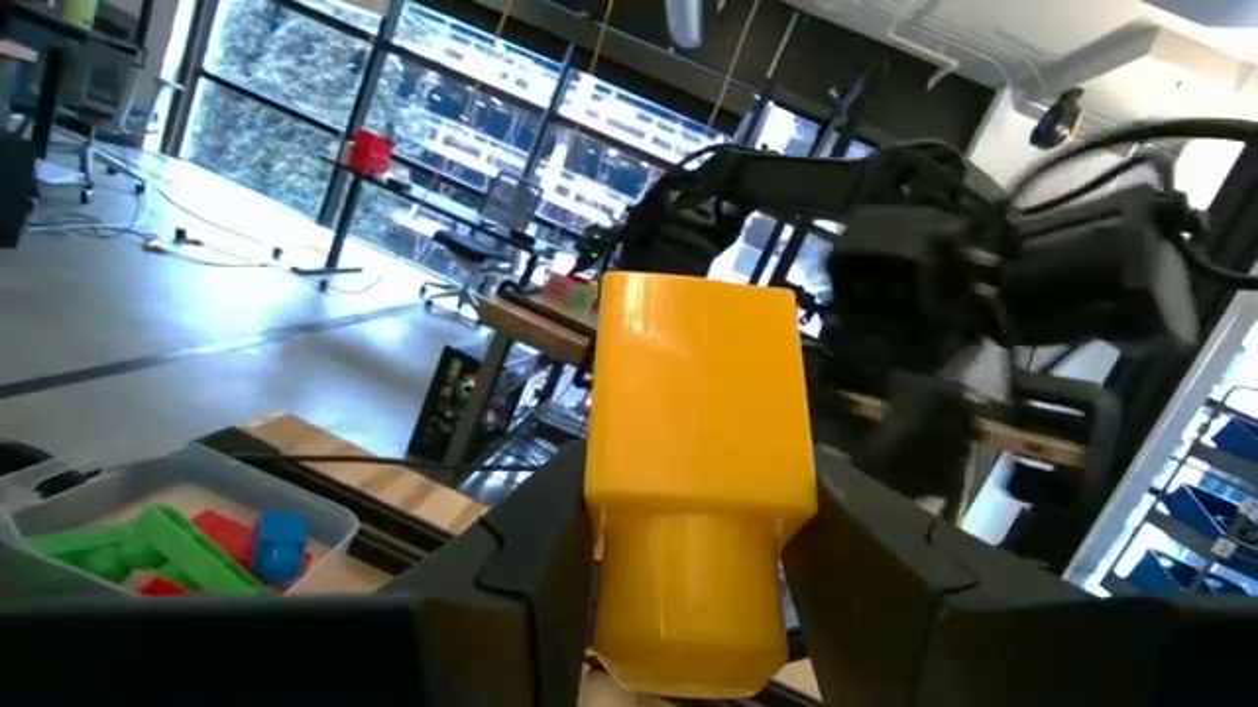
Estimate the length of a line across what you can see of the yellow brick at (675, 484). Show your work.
Actual span ≈ 3.1 cm
Edges: (584, 481), (815, 489)
Apparent span = sqrt((815 - 584)^2 + (489 - 481)^2) = 231 px
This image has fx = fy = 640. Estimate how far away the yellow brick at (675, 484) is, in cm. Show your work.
Distance = focal length * actual span / apparent span = 640 * 3.1 / 231 = 8.6 cm
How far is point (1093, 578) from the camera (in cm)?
393.5
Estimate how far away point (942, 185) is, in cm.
33.9
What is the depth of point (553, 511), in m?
0.077
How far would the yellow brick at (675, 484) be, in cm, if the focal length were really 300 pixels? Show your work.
Distance = focal length * actual span / apparent span = 300 * 3.1 / 231 = 4.0 cm
